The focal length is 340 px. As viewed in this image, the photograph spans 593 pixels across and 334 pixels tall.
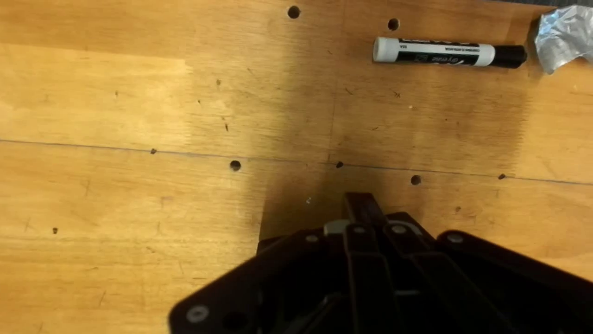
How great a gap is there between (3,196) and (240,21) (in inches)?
9.81

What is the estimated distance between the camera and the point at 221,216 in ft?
0.986

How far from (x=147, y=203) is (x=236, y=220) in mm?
78

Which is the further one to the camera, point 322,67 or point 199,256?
point 199,256

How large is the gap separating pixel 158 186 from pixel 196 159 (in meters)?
0.041

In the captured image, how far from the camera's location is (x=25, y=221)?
0.966 feet

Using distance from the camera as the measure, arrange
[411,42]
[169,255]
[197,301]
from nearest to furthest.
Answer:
[197,301] → [411,42] → [169,255]

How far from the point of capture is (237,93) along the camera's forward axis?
0.279 metres

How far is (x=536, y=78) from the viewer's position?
11.26 inches

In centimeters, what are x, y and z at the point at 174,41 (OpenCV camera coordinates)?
(-9.7, -10.1, 26.8)

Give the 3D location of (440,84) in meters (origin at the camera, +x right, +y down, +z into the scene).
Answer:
(0.119, -0.071, 0.284)

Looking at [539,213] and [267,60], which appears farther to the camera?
[539,213]

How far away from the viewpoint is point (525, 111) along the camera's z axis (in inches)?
11.48

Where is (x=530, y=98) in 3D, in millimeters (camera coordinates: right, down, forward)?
(197, -60, 289)

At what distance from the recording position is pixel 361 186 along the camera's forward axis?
0.984ft

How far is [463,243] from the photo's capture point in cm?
11.6

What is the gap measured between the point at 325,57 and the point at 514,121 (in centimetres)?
17.3

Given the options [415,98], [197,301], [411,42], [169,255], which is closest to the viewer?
[197,301]

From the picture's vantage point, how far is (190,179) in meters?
0.292

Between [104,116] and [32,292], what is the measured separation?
0.581ft

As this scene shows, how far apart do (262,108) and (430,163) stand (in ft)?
0.501

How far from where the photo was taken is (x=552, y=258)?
0.323m
